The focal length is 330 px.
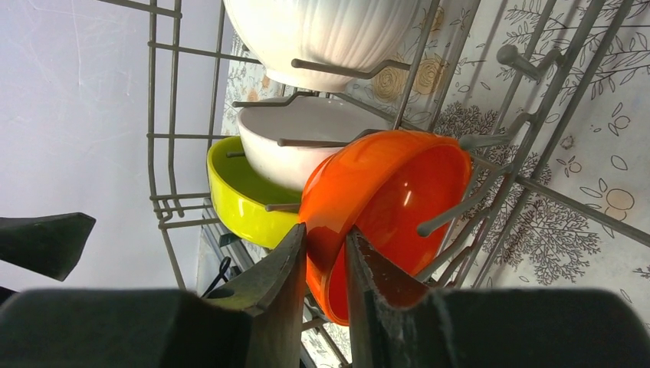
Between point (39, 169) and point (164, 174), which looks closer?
point (39, 169)

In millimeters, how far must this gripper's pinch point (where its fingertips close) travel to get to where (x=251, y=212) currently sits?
73

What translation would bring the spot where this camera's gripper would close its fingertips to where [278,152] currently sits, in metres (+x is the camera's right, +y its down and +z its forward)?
(-0.029, -0.039, 0.048)

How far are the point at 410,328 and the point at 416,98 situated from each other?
0.24m

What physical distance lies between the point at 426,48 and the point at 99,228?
0.68m

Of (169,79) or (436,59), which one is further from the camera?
(169,79)

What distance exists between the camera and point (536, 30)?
0.607 feet

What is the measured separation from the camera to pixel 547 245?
187 millimetres

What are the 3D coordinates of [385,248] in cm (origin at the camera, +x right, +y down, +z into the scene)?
(3.5, 3.7, 20.3)

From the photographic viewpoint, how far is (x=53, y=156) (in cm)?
54.4

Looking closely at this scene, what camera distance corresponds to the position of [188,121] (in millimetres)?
632

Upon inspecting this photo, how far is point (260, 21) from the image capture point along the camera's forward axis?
0.544ft

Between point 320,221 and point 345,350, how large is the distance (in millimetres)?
265

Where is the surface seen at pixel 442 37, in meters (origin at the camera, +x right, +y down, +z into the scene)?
(0.081, -0.106, 0.233)

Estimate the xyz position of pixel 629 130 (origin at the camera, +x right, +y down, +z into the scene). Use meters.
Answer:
(0.144, -0.027, 0.156)

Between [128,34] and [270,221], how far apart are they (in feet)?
1.62

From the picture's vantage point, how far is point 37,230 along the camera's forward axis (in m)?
0.23

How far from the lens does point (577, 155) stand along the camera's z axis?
17.3 centimetres

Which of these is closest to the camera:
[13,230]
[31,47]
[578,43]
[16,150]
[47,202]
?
[578,43]

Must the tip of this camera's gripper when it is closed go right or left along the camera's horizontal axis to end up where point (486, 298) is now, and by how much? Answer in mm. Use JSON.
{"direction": "right", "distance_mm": 17}

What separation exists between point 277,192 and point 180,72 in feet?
1.58

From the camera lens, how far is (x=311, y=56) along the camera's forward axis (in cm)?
17.1

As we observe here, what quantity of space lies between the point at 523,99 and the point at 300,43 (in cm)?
13.4

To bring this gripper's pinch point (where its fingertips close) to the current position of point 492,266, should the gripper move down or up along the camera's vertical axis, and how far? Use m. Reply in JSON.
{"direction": "down", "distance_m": 0.033}

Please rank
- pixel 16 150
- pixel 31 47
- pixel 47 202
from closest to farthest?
pixel 31 47, pixel 16 150, pixel 47 202

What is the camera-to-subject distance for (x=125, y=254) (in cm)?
70.4

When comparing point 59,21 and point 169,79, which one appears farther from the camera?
point 169,79
